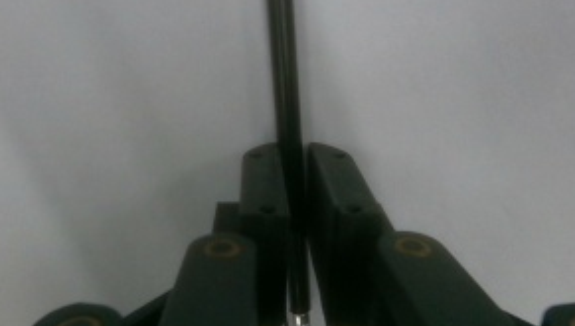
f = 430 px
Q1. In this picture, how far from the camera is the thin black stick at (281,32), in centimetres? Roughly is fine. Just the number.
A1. 10

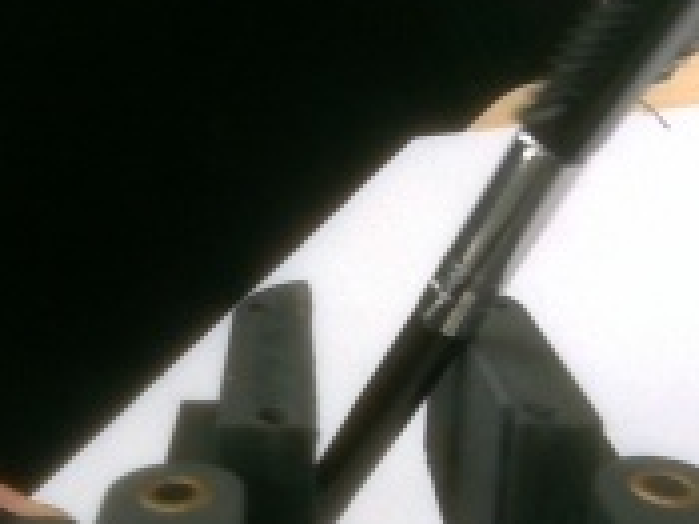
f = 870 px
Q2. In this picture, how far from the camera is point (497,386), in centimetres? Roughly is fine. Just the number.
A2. 8

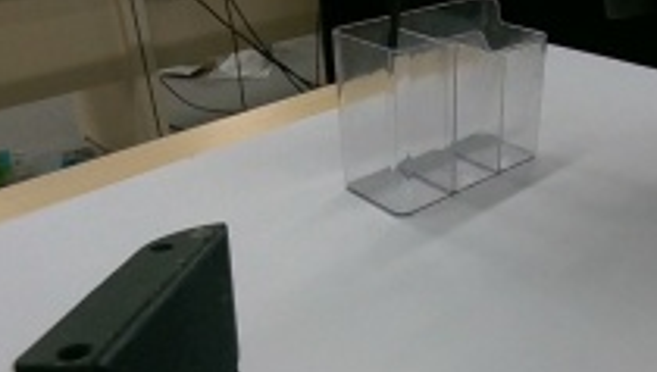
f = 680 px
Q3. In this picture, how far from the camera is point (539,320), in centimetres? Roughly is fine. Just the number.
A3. 31

